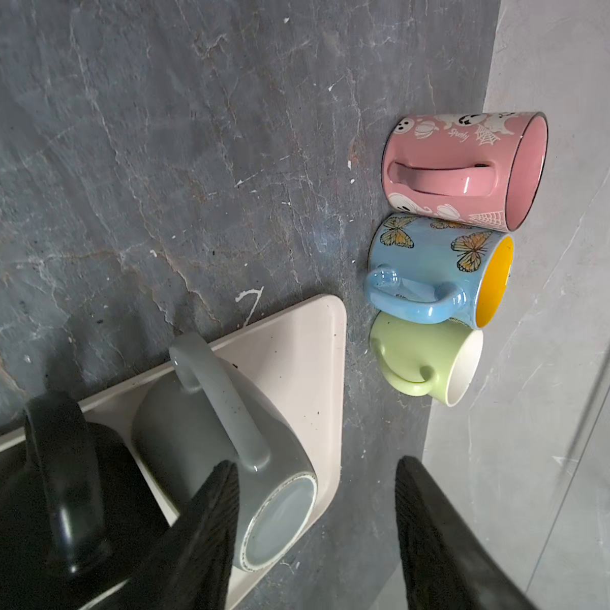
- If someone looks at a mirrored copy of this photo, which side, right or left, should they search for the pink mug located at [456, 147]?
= left
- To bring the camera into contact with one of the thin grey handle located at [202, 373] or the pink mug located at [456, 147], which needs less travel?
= the thin grey handle
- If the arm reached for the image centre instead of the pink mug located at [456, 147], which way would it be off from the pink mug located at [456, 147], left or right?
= left
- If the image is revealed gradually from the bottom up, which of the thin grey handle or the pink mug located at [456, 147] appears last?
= the pink mug
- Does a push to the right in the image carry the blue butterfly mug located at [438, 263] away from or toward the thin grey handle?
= away from
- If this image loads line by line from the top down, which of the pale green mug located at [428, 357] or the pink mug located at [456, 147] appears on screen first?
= the pink mug
